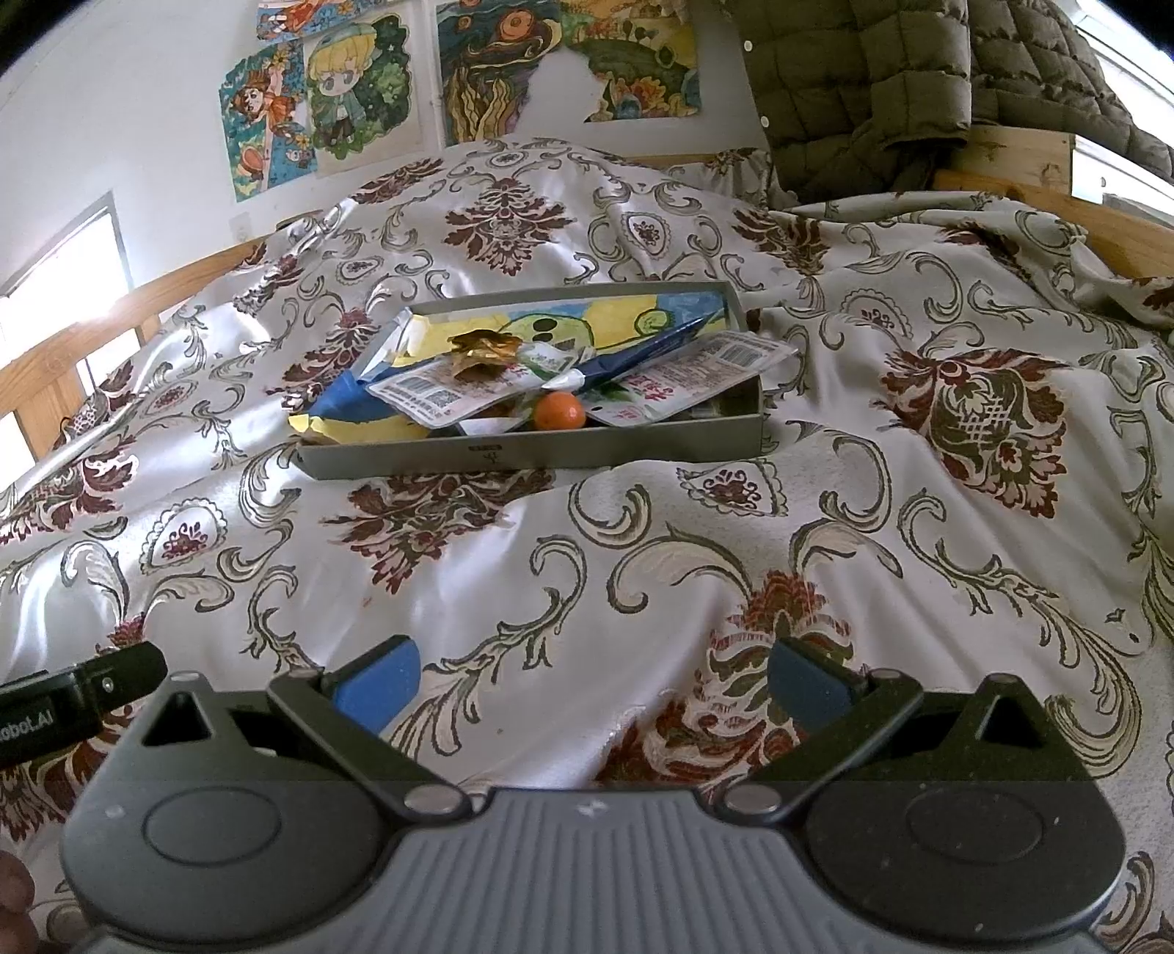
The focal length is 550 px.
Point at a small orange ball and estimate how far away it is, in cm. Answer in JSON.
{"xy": [559, 410], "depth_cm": 34.9}
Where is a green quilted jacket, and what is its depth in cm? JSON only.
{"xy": [866, 80], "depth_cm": 48.1}
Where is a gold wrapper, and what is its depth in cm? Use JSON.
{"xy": [483, 348], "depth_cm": 43.0}
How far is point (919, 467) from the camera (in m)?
0.27
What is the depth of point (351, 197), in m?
0.75
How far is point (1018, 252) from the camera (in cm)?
34.2
